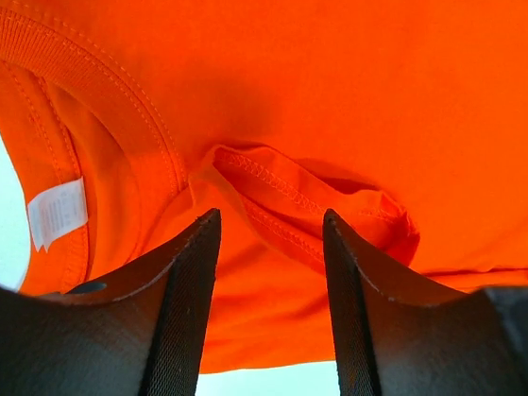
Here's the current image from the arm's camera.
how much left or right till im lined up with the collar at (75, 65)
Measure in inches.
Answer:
I'd say 3.0in to the left.
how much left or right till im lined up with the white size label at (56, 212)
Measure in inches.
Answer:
I'd say 3.8in to the left.
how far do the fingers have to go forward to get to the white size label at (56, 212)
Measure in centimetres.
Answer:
Something like 1.7cm.
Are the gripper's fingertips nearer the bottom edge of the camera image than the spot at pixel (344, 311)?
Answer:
No.
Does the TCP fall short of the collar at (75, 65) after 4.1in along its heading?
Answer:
No
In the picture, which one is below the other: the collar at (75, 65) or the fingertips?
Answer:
The fingertips appear below the collar at (75, 65) in the picture.
